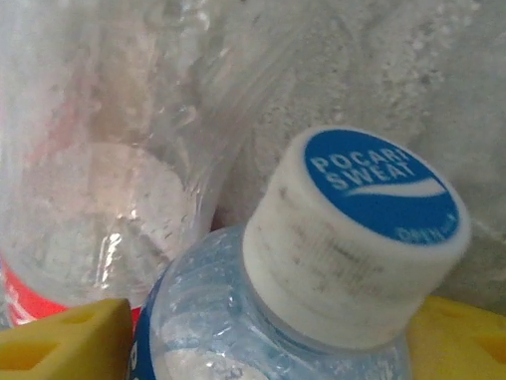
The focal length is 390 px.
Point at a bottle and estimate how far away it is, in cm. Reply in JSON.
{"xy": [283, 312], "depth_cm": 6.4}
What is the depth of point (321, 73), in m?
0.093
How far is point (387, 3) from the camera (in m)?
0.078
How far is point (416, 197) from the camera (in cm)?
6.1
